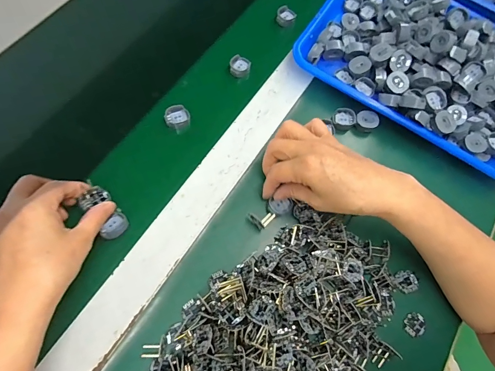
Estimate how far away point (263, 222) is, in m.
0.362
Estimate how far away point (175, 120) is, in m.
0.399
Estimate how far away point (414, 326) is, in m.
0.355
